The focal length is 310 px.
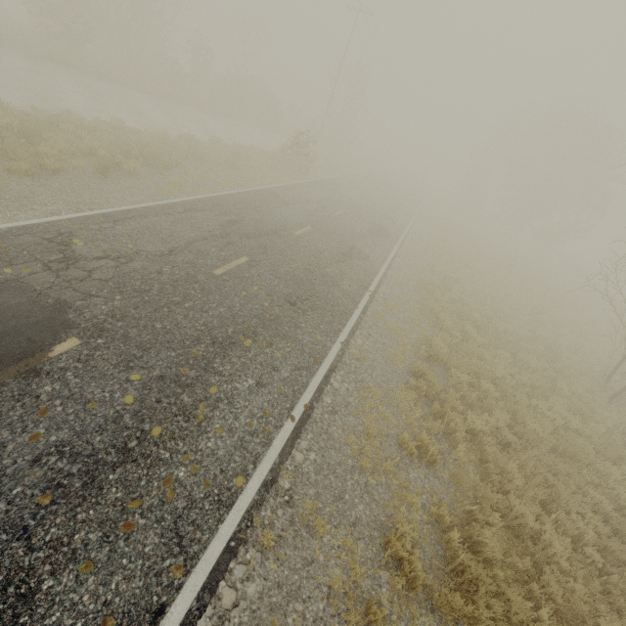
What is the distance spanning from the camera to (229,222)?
10.8 meters

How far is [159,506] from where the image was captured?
386 cm

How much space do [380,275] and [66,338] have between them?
10499 mm

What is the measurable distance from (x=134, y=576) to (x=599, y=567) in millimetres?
8462

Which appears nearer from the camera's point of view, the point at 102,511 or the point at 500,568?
the point at 102,511

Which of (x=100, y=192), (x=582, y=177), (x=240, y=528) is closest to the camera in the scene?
(x=240, y=528)

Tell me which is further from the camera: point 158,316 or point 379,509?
point 158,316

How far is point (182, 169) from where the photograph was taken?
13664 millimetres

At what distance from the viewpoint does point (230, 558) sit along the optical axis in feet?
12.7

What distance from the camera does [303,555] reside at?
4.25 m

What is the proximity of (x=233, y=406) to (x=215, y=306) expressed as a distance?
259 cm

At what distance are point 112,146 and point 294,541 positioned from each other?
528 inches

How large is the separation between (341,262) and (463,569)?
30.7ft

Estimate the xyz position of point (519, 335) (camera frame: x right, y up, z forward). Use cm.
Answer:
(925, -103, 1399)

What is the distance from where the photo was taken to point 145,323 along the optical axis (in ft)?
19.3

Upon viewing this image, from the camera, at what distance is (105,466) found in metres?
3.93

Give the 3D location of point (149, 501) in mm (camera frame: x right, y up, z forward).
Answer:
(-2016, -2317, 3852)

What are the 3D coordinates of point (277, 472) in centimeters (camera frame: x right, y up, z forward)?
(-56, -251, 491)

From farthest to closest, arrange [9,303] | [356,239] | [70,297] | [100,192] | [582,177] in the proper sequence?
[582,177], [356,239], [100,192], [70,297], [9,303]

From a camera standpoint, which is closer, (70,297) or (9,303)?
(9,303)

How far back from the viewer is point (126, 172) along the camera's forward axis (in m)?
11.1

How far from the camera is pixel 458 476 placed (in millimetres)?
6160
